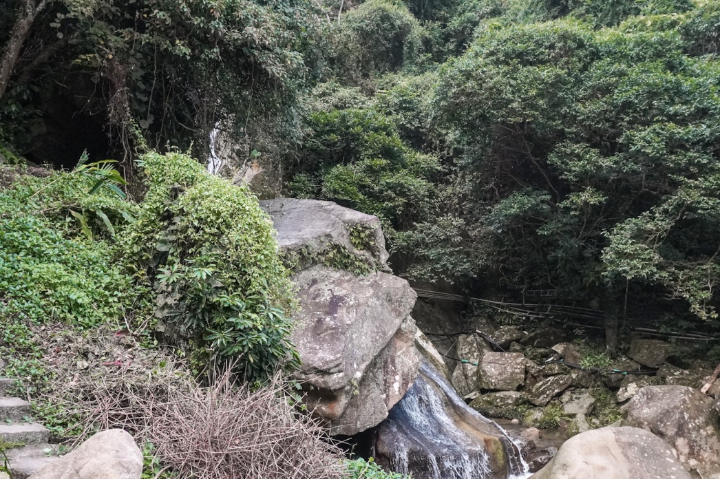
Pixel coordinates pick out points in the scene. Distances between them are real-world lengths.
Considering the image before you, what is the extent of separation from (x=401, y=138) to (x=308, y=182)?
3.43 m

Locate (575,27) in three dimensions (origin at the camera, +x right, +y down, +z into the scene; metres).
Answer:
(4.61, -4.49, 11.93)

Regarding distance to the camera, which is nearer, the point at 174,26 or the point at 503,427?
the point at 174,26

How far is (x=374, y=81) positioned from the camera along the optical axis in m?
19.9

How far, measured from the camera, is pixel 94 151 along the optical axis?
11.0 metres

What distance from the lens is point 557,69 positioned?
11.4 m

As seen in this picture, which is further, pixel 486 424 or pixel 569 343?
pixel 569 343

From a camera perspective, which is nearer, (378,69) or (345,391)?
(345,391)

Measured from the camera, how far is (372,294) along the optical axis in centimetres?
797

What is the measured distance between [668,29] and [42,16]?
43.8ft

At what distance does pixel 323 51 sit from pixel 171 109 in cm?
449

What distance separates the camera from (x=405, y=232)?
1412cm

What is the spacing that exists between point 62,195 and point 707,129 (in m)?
10.7

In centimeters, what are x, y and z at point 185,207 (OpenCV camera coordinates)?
(-192, -34, 614)

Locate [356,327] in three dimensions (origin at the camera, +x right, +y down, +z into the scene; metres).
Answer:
(-0.05, 1.20, 7.28)

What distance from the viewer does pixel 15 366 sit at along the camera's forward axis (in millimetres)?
4913

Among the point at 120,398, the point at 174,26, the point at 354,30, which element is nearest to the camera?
the point at 120,398

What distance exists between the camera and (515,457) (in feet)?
30.7

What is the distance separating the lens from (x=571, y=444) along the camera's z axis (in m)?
8.30

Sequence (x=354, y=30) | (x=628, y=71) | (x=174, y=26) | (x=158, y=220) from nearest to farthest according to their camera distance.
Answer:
(x=158, y=220) < (x=174, y=26) < (x=628, y=71) < (x=354, y=30)

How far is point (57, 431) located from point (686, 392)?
1032 cm

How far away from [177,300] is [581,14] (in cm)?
1541

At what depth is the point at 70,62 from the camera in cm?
989
